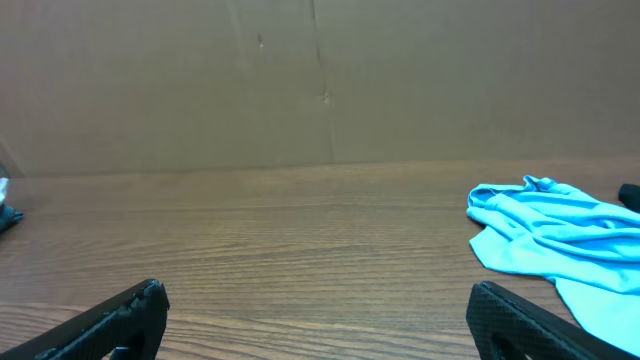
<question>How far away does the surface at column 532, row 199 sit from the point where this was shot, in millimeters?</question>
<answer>414 millimeters.</answer>
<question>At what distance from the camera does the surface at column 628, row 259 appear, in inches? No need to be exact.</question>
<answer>12 inches.</answer>
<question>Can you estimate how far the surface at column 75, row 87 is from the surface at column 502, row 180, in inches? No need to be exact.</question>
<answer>33 inches.</answer>
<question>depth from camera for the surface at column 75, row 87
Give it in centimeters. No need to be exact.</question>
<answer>67 centimeters.</answer>
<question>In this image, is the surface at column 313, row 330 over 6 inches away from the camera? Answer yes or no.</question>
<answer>Yes.</answer>
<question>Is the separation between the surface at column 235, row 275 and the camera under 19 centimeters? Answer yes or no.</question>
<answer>No.</answer>
